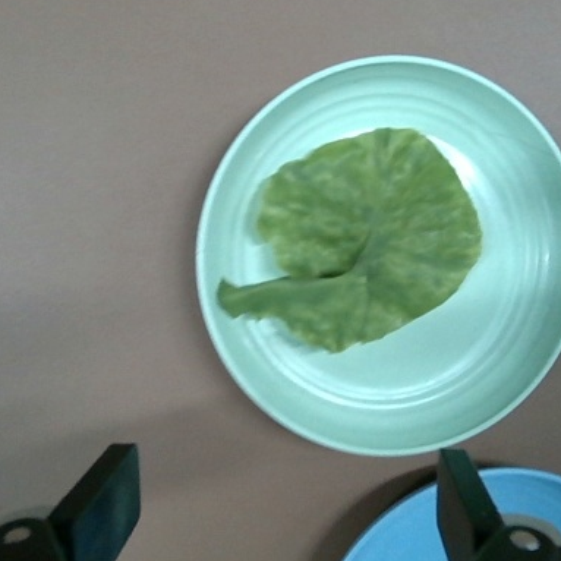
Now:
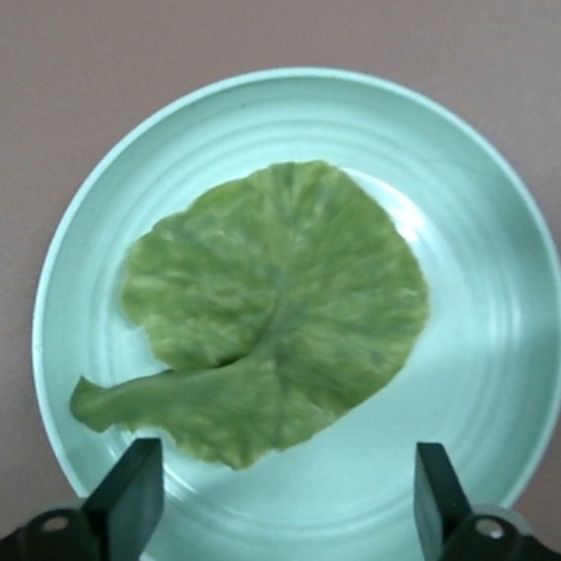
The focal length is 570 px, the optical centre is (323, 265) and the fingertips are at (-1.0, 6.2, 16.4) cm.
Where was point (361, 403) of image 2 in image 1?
[421, 315]
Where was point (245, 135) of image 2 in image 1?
[353, 103]
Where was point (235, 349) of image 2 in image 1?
[334, 266]
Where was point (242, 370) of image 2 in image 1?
[345, 282]
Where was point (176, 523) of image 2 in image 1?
[287, 386]
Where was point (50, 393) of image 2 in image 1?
[207, 285]
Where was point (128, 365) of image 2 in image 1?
[254, 271]
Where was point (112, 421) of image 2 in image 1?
[242, 310]
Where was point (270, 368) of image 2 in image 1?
[363, 282]
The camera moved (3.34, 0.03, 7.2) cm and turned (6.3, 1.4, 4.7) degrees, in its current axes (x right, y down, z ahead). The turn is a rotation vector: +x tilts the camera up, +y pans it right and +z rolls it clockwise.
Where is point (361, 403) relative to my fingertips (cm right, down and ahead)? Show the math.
Match in image 1: (421, 315)
Lens distortion: small
Corrected for the turn = (421, 315) rotated by (-6.3, -1.4, -4.7) degrees = (414, 371)
Disparity in x = 414 − 361 = 53 px
Pixels from centre = 414 − 323 = 91 px
Depth = (focal length × move right − pixels from centre × move ahead) / disparity = (570 × 3.34 − 91 × 7.2) / 53 = (1903.8 − 655.2) / 53 = 1248.6 / 53 = 23.6 cm
Right of the camera = (x − centre x) × depth / focal length = (361 − 323) × 23.6 / 570 = 1.6 cm
Down from the camera = (y − centre y) × depth / focal length = (403 − 265) × 23.6 / 570 = 5.7 cm
Offset = (right, down, depth) − fingertips = (1.6, 5.7, 23.6) − (-1.0, 6.2, 16.4) = (2.6, -0.5, 7.2) cm
Is that point where the fingertips would close? no
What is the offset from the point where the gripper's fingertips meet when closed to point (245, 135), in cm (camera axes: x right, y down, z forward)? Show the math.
Match in image 1: (353, 103)
Lens distortion: small
Corrected for the turn = (353, 103) rotated by (-6.3, -1.4, -4.7) degrees = (328, 168)
Disparity in x = 328 − 245 = 83 px
Pixels from centre = 328 − 323 = 5 px
Depth = (focal length × move right − pixels from centre × move ahead) / disparity = (570 × 3.34 − 5 × 7.2) / 83 = (1903.8 − 36) / 83 = 1867.8 / 83 = 22.5 cm
Right of the camera = (x − centre x) × depth / focal length = (245 − 323) × 22.5 / 570 = -3.1 cm
Down from the camera = (y − centre y) × depth / focal length = (135 − 265) × 22.5 / 570 = -5.1 cm
Offset = (right, down, depth) − fingertips = (-3.1, -5.1, 22.5) − (-1.0, 6.2, 16.4) = (-2.1, -11.3, 6.1) cm
Is that point where the fingertips would close? no
